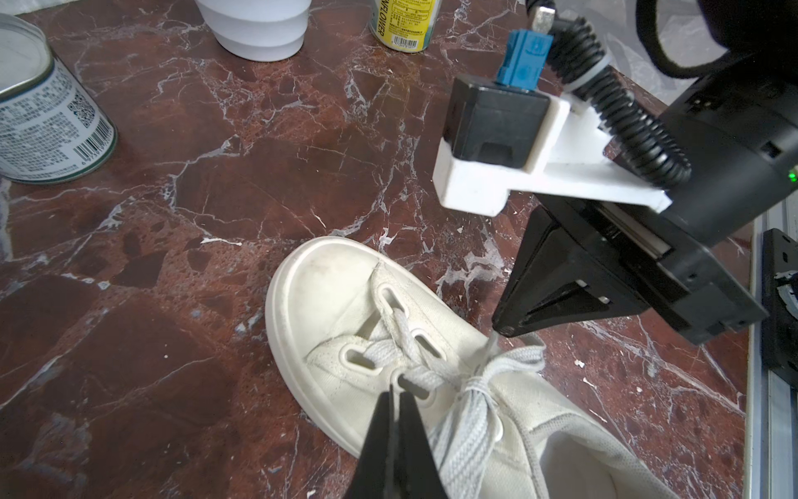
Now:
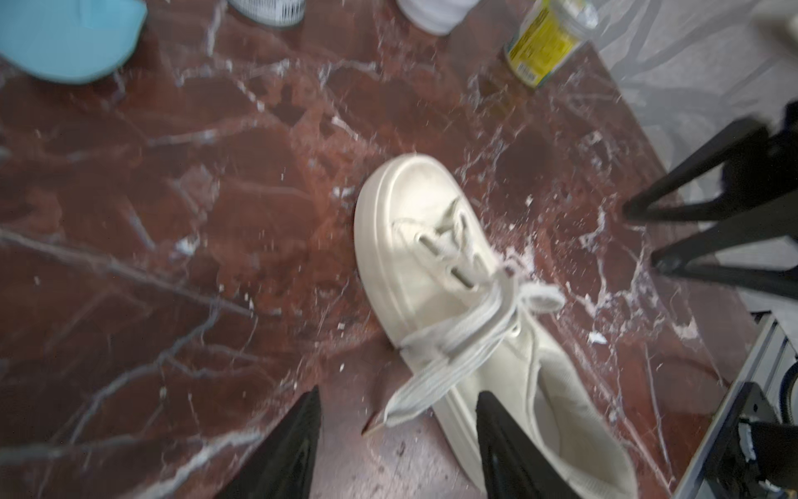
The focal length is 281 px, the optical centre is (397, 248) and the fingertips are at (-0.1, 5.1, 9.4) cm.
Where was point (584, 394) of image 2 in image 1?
[611, 437]
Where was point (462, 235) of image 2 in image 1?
[394, 320]
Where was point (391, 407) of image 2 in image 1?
out of view
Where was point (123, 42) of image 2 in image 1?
out of view
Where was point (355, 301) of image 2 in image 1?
[317, 449]
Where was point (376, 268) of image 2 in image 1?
[316, 418]
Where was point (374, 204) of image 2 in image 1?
[278, 342]
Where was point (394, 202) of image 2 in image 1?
[297, 331]
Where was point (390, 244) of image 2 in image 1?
[315, 386]
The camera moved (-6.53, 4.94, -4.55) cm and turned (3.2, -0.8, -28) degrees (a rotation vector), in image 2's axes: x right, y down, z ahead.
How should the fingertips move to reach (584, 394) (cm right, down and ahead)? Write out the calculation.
In image 1: (611, 437)
Lens distortion: small
Corrected for the turn = (611, 437) rotated by (-3.2, 0.8, 28) degrees = (503, 548)
Disparity in y = 548 - 394 = 154 px
Pixels from centre = 548 - 248 = 300 px
Depth = (focal length × move down - pixels from centre × move ahead) / disparity = (281 × 4.94 - 300 × (-4.55)) / 154 = (1388.14 - (-1365)) / 154 = 2753.14 / 154 = 17.9 cm
Right of the camera ≈ 12.0 cm
Down from the camera ≈ 8.7 cm
Offset = (right, down, depth) - fingertips = (12.0, 8.7, 17.9) - (-0.1, 5.1, 9.4) = (12.1, 3.6, 8.5) cm
Between the fingers? no
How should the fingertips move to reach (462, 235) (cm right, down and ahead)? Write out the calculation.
In image 1: (394, 320)
Lens distortion: small
Corrected for the turn = (394, 320) rotated by (-3.2, 0.8, 28) degrees = (360, 327)
Disparity in x = 360 - 462 = -102 px
Pixels from centre = 360 - 397 = -37 px
Depth = (focal length × move right - pixels from centre × move ahead) / disparity = (281 × (-6.53) - (-37) × (-4.55)) / (-102) = (-1834.93 - 168.35) / (-102) = -2003.28 / (-102) = 19.6 cm
Right of the camera = (x - centre x) × depth / focal length = (462 - 397) × 19.6 / 281 = 4.5 cm
Down from the camera = (y - centre y) × depth / focal length = (235 - 248) × 19.6 / 281 = -0.9 cm
Offset = (right, down, depth) - fingertips = (4.5, -0.9, 19.6) - (-0.1, 5.1, 9.4) = (4.6, -6.0, 10.2) cm
Between the fingers? no
